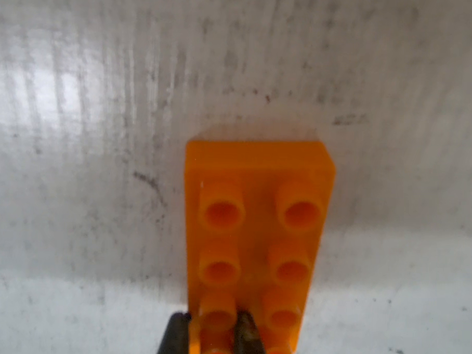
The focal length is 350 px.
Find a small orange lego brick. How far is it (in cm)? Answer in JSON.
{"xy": [258, 188], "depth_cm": 7.5}
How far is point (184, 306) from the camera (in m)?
0.110
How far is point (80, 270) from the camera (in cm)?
10.0
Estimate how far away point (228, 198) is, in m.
0.073
